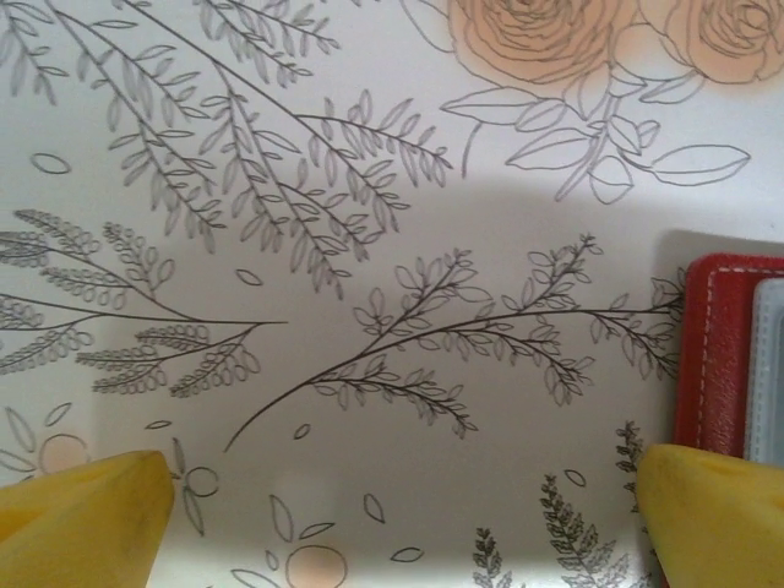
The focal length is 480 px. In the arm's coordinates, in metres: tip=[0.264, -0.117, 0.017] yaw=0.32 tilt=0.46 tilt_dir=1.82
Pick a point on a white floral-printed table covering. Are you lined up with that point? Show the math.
White floral-printed table covering: pixel (349, 256)
Going straight down, the gripper lands at: (404, 458)
Gap right in the image ≈ -0.010 m
Gap up in the image ≈ 0.042 m
Image right, in the arm's axes = (cos(yaw), sin(yaw)) = (cos(0.32), sin(0.32)) = (0.949, 0.315)
Image up, in the arm's axes = (-sin(yaw), cos(yaw)) = (-0.315, 0.949)
Move = gap right × image right + gap up × image up = -0.010 × (0.949, 0.315) + 0.042 × (-0.315, 0.949) = (-0.023, 0.037) m
New position = tip + move = (0.264, -0.117) + (-0.023, 0.037) = (0.241, -0.080) m
Length of the move = √((-0.023)² + 0.037²) = 0.044 m
Lined up (within 0.02 m)? 0.044 ≥ 0.02, so no
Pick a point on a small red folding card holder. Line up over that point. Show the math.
Small red folding card holder: pixel (723, 281)
Going straight down, the gripper lands at: (404, 458)
Gap right in the image ≈ 0.063 m
Gap up in the image ≈ 0.036 m
Image right, in the arm's axes = (cos(yaw), sin(yaw)) = (cos(0.32), sin(0.32)) = (0.949, 0.315)
Image up, in the arm's axes = (-sin(yaw), cos(yaw)) = (-0.315, 0.949)
Move = gap right × image right + gap up × image up = 0.063 × (0.949, 0.315) + 0.036 × (-0.315, 0.949) = (0.048, 0.054) m
New position = tip + move = (0.264, -0.117) + (0.048, 0.054) = (0.312, -0.063) m
Length of the move = √(0.048² + 0.054²) = 0.072 m
Lined up already (within 0.02 m)? 0.072 ≥ 0.02, so no
